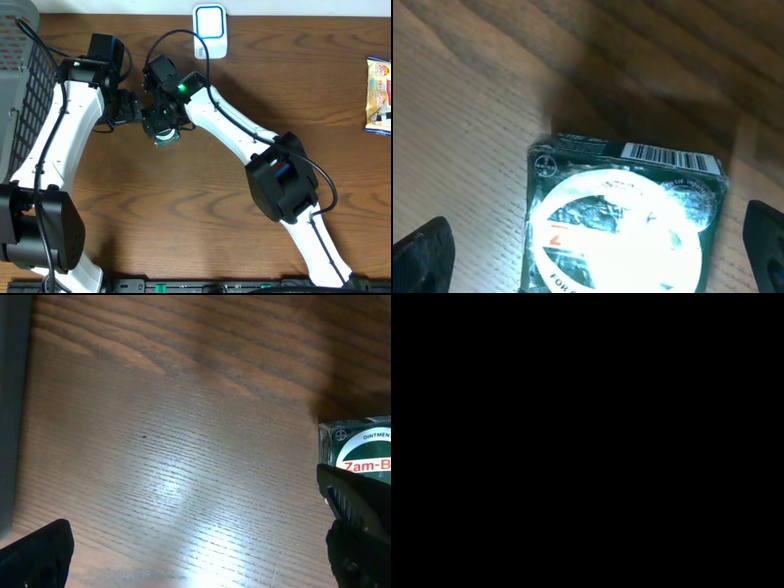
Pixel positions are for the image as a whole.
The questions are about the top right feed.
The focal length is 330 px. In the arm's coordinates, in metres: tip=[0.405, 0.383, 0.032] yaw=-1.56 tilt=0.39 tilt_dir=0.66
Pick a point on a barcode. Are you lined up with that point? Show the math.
Barcode: pixel (659, 152)
Where the gripper would land: (598, 221)
Gap right in the image ≈ 0.018 m
Gap up in the image ≈ 0.022 m
Image right, in the arm's axes = (cos(yaw), sin(yaw)) = (cos(-1.56), sin(-1.56)) = (0.011, -1.000)
Image up, in the arm's axes = (-sin(yaw), cos(yaw)) = (1.000, 0.011)
Move = gap right × image right + gap up × image up = 0.018 × (0.011, -1.000) + 0.022 × (1.000, 0.011) = (0.022, -0.018) m
Target = tip + move = (0.405, 0.383) + (0.022, -0.018) = (0.427, 0.365) m
Distance to move = √(0.022² + (-0.018)²) = 0.028 m
Lined up (within 0.02 m)? 0.028 ≥ 0.02, so no
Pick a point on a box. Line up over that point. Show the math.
Box: pixel (622, 227)
Where the gripper would land: (598, 221)
Gap right in the image ≈ 0.008 m
Gap up in the image ≈ -0.001 m
Image right, in the arm's axes = (cos(yaw), sin(yaw)) = (cos(-1.56), sin(-1.56)) = (0.011, -1.000)
Image up, in the arm's axes = (-sin(yaw), cos(yaw)) = (1.000, 0.011)
Move = gap right × image right + gap up × image up = 0.008 × (0.011, -1.000) + (-0.001) × (1.000, 0.011) = (-0.001, -0.008) m
Target = tip + move = (0.405, 0.383) + (-0.001, -0.008) = (0.404, 0.375) m
Distance to move = √((-0.001)² + (-0.008)²) = 0.008 m
Lined up before moving (within 0.02 m)? 0.008 < 0.02, so yes
